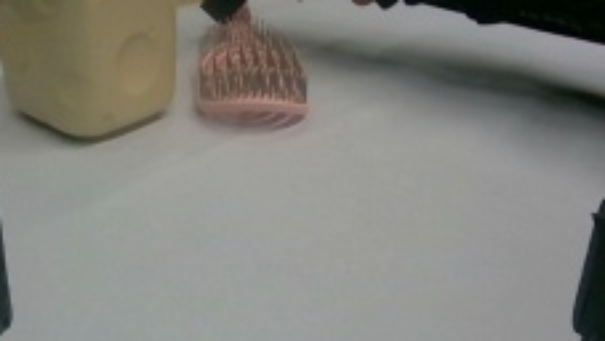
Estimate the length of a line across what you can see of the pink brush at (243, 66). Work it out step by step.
Actual size ≈ 6.8 cm
Endpoints: (201, 63), (302, 71)
Size in the image = √((302 − 201)² + (71 − 63)²) = 101 px
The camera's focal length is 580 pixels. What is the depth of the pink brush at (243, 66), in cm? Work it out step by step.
Depth = focal length × actual size / size in the image = 580 × 6.8 / 101 = 39.0 cm
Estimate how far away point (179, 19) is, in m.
0.55
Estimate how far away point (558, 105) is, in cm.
41.8
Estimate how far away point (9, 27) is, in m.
0.31
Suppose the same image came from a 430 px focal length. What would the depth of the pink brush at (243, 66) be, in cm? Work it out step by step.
Depth = focal length × actual size / size in the image = 430 × 6.8 / 101 = 29.0 cm
